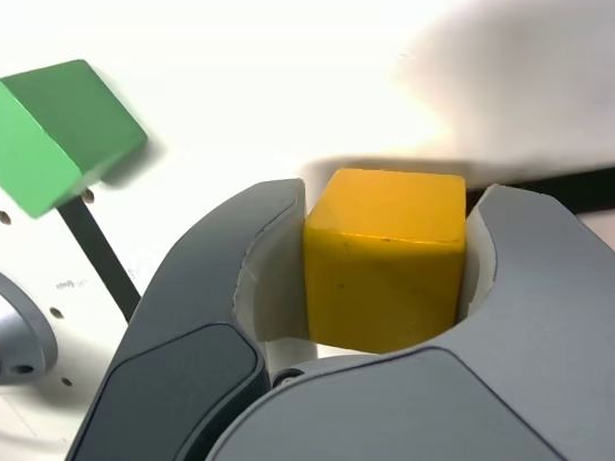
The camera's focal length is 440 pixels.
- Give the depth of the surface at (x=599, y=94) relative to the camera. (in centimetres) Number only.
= 13.2
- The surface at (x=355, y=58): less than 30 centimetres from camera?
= yep
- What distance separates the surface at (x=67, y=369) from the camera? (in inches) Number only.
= 11.7
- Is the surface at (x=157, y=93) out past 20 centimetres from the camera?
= nope
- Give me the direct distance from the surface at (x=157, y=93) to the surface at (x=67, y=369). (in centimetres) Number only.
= 22.2
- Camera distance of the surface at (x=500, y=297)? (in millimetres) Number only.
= 71
